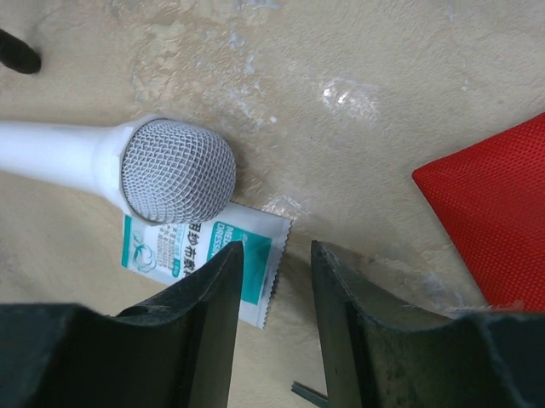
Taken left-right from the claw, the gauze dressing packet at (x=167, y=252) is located 6.0 centimeters to the left.
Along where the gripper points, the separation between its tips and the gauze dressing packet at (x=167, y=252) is 1.7 centimeters.
